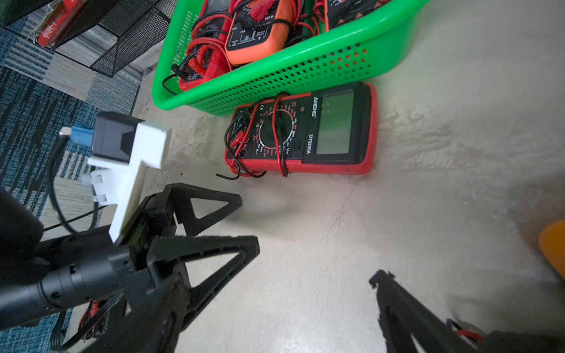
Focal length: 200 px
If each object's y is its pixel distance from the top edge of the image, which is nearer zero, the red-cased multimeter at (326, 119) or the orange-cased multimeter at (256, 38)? The orange-cased multimeter
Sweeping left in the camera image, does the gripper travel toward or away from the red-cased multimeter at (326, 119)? Away from
